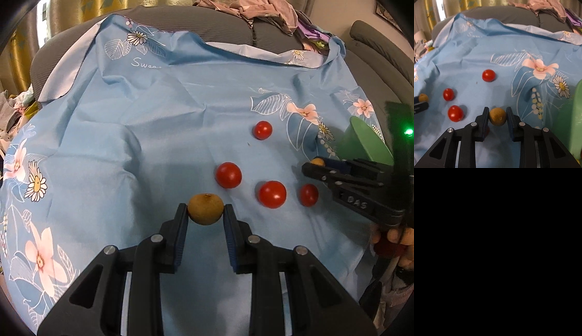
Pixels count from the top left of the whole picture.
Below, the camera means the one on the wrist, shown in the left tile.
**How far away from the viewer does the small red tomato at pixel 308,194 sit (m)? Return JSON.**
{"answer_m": 0.165}

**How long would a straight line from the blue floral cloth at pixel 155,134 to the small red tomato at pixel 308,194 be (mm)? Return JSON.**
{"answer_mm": 207}

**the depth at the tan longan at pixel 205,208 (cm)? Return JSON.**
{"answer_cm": 10.7}

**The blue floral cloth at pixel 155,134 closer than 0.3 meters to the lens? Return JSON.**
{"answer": true}

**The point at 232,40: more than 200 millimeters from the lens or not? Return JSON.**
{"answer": true}

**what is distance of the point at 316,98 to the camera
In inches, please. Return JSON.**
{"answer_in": 15.0}

